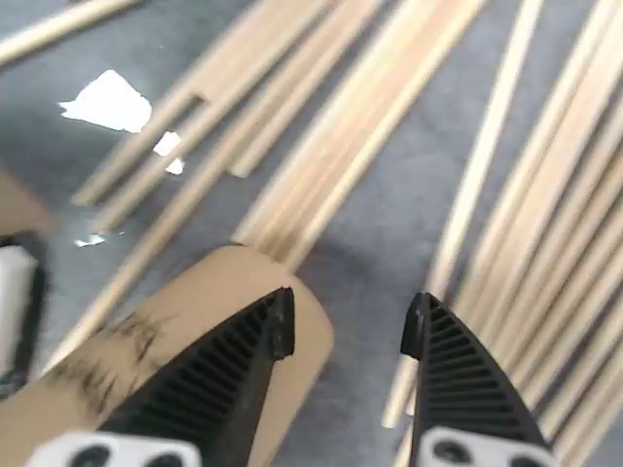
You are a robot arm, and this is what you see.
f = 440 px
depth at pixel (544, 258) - 6.4 inches
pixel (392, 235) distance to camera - 6.4 inches
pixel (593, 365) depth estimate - 6.7 inches
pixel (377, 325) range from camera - 6.7 inches
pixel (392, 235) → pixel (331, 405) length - 2.9 inches
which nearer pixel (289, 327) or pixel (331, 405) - Pixel (289, 327)
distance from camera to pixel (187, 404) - 3.4 inches
